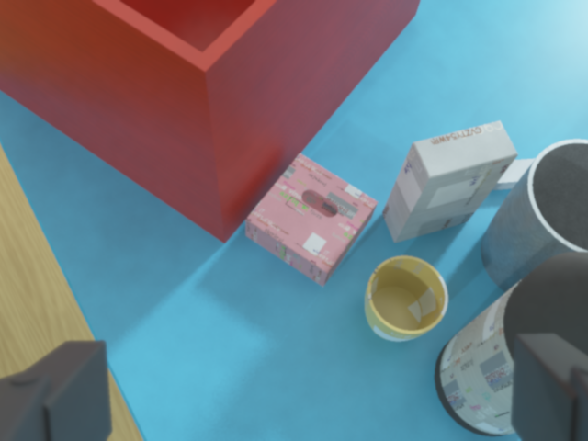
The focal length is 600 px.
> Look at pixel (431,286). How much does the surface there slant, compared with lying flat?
Approx. 84°.
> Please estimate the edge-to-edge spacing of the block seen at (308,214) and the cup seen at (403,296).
Approx. 2.6 centimeters.
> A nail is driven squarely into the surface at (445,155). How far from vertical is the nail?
Approx. 0°.
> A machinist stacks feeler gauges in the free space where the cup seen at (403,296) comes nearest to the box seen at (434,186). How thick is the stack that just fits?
Approx. 2.8 centimeters.
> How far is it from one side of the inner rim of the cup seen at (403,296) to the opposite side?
Approx. 4.6 centimeters.
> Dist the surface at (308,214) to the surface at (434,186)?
Approx. 9.0 centimeters.
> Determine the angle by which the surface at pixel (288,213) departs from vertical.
Approx. 90°.
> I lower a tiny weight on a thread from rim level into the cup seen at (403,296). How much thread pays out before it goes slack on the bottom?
Approx. 3.9 centimeters.
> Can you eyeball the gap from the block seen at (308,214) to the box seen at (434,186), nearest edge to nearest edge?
Approx. 0.9 centimeters.
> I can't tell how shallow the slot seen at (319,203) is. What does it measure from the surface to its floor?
Approx. 0.6 centimeters.
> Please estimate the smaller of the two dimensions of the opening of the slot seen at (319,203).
Approx. 1.2 centimeters.
